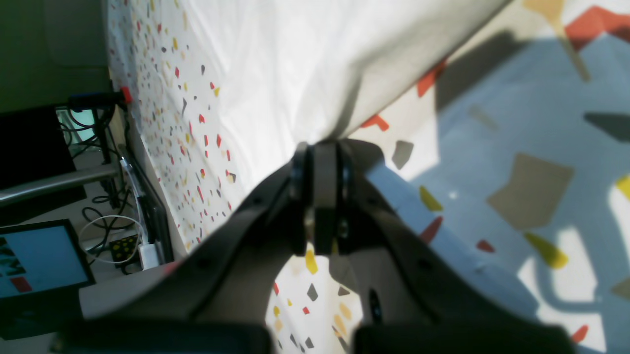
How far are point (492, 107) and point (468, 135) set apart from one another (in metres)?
0.01

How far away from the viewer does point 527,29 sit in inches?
2.72

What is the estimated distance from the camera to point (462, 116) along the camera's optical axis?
8.7cm

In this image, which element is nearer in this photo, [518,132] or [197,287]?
[197,287]

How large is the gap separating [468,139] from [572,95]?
27 mm

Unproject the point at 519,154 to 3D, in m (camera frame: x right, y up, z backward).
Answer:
(0.059, 0.007, -0.078)

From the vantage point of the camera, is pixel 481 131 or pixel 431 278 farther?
pixel 481 131

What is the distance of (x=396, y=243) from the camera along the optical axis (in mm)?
68

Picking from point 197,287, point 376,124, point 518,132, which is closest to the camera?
point 197,287

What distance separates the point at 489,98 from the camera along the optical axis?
0.263 feet

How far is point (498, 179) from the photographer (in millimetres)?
84

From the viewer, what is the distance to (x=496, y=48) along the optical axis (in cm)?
7.5

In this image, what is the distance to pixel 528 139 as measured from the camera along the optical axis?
7.6 centimetres

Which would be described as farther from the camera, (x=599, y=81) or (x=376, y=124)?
(x=376, y=124)

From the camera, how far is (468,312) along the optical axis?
53 mm

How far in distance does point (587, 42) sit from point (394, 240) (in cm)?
6.6

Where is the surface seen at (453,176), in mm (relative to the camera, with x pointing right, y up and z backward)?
(47, 1, -95)

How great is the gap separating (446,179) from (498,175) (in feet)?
0.06

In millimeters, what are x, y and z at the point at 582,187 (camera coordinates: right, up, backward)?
(70, -2, -71)

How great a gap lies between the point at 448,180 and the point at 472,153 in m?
0.01

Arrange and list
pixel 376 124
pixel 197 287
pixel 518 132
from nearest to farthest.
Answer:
pixel 197 287
pixel 518 132
pixel 376 124

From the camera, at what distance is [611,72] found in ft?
0.20
